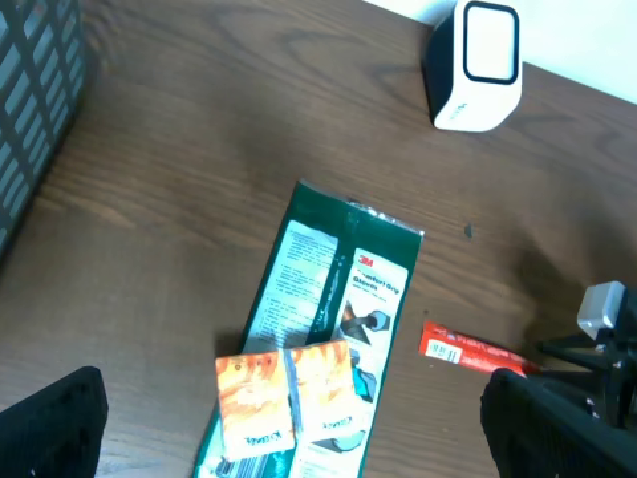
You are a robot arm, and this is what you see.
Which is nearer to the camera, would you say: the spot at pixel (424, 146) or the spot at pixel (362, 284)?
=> spot at pixel (362, 284)
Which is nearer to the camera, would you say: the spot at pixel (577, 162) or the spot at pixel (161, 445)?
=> spot at pixel (161, 445)
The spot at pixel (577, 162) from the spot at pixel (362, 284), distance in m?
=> 0.360
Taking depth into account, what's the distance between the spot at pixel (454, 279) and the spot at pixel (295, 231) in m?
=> 0.179
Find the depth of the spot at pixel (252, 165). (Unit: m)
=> 0.428
